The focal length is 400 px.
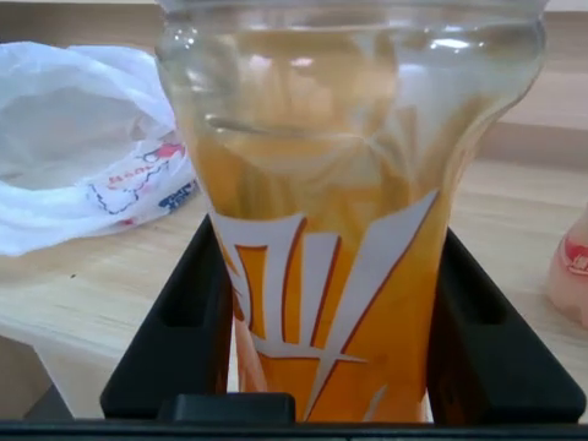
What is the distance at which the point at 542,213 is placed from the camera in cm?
38.9

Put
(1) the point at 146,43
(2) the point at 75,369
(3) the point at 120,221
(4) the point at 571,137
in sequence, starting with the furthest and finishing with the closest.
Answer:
(1) the point at 146,43, (4) the point at 571,137, (3) the point at 120,221, (2) the point at 75,369

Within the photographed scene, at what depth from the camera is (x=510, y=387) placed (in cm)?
6.6

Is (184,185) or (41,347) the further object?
(184,185)

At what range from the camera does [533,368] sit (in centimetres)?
7.0

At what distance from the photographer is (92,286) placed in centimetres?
32.1

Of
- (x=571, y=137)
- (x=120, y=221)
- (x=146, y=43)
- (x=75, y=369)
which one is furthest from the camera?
(x=146, y=43)

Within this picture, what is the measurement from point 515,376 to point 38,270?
0.371 m

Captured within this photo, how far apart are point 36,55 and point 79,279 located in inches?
12.01

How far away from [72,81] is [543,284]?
1.829 ft

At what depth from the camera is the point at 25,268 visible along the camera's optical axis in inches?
13.25

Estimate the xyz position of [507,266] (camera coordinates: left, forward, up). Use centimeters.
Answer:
(-17.6, 32.9, -3.8)

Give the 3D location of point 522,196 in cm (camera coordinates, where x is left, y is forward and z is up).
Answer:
(-23.7, 41.5, 2.5)

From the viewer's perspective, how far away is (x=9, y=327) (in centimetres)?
29.2

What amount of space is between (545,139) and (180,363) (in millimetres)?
587

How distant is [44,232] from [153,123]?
0.254 meters

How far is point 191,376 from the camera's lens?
0.223 ft

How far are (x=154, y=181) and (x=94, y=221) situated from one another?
6.3 centimetres

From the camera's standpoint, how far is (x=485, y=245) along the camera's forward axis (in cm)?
35.2

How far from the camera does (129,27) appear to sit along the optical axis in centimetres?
68.6

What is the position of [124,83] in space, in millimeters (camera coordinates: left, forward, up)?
(222, 518, 179)

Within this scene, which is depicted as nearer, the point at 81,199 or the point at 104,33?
the point at 81,199

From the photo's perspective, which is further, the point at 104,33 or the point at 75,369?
the point at 104,33
